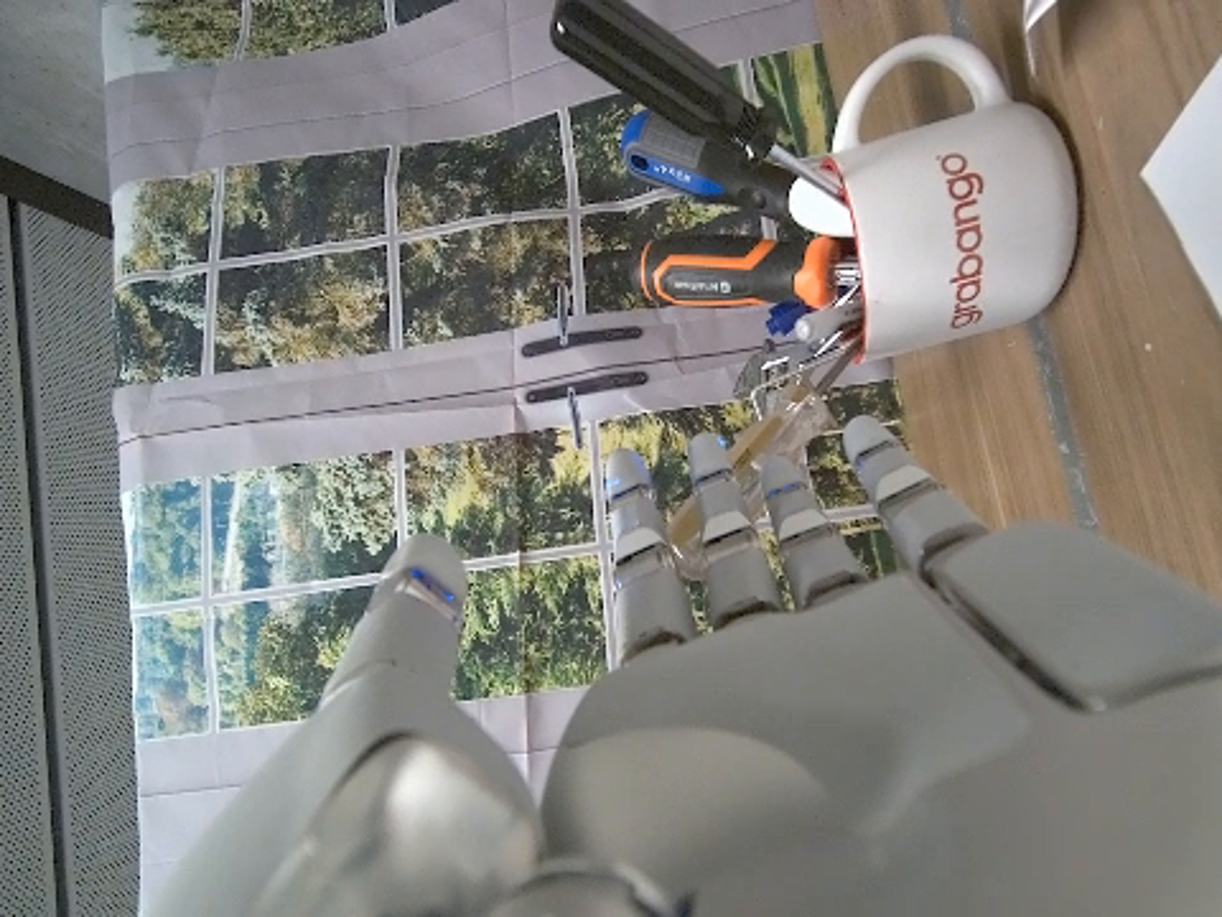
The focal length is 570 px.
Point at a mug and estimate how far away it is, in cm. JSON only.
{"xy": [963, 189], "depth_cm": 22.9}
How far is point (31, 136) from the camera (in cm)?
114.0
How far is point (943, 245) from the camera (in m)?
0.233
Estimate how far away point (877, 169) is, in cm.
23.7
